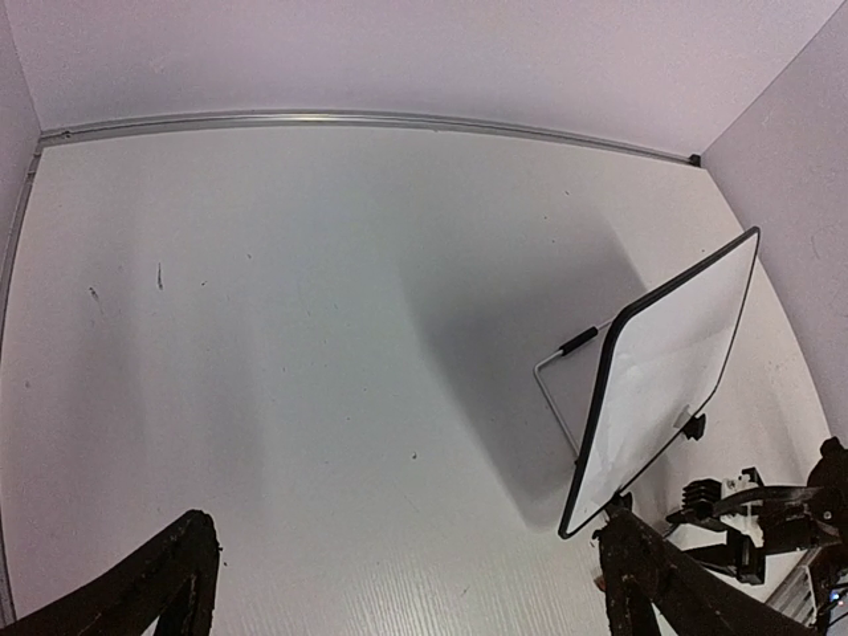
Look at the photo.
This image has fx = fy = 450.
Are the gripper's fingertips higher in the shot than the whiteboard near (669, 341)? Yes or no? No
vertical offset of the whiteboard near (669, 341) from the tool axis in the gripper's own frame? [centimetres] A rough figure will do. Down: 5 centimeters
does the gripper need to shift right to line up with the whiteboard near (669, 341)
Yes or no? Yes
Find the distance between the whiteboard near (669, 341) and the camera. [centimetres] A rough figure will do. Roughly 28 centimeters
